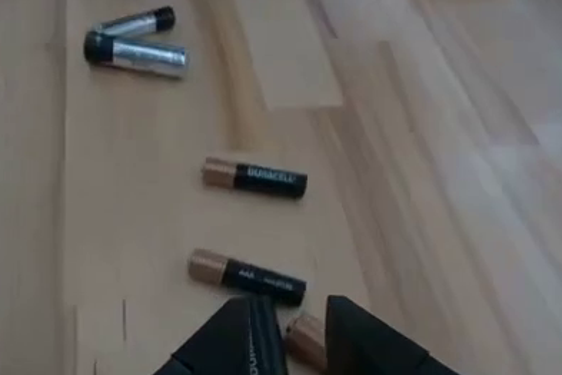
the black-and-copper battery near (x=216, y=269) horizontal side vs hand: left
